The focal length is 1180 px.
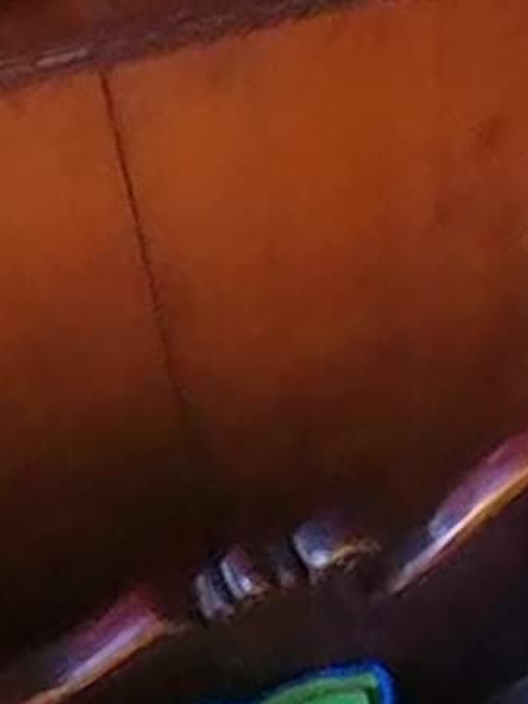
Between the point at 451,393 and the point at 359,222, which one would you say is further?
the point at 451,393

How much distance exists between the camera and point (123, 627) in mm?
587

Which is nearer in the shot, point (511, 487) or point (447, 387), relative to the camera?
point (511, 487)

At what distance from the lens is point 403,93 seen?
0.668 meters

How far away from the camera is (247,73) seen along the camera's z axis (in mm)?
605

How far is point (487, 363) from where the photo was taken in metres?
0.861

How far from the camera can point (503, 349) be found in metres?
0.855

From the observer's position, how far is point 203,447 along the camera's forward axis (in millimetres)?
825

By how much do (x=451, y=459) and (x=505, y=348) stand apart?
0.103m

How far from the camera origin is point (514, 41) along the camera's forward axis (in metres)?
0.670

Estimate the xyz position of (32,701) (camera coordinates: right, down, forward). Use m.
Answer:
(-0.110, 0.167, 0.589)

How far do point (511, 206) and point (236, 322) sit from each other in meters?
0.198

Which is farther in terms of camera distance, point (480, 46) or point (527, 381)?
point (527, 381)

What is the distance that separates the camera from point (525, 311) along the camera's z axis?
2.760ft

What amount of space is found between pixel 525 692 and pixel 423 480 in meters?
0.178

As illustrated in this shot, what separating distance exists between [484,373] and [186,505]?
236mm

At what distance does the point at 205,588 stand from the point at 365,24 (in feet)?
0.997

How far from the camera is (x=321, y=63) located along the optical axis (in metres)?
0.627

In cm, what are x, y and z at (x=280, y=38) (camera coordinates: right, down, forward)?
(0.9, -16.0, 60.0)

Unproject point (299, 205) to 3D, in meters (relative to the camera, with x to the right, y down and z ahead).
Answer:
(0.021, -0.087, 0.699)

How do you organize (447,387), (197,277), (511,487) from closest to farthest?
(511,487)
(197,277)
(447,387)

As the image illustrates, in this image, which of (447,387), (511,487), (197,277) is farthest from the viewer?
(447,387)

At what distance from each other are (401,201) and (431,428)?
0.215 m
